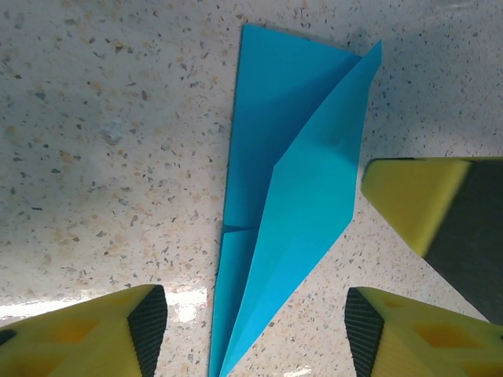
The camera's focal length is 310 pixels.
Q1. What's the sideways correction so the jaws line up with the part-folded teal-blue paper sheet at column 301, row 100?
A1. Right 2.4 cm

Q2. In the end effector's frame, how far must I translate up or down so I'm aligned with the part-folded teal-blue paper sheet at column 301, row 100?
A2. Up 4.0 cm

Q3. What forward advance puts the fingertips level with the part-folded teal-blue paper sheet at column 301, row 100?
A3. 10.0 cm

